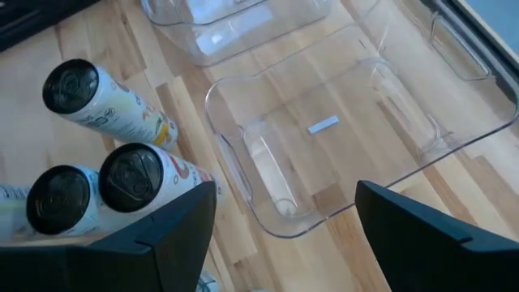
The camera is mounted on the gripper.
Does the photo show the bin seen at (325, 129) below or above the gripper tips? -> above
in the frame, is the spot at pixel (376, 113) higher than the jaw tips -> yes
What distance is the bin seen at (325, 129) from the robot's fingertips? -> 252 mm
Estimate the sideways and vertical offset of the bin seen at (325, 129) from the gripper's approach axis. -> right 70 mm, down 46 mm
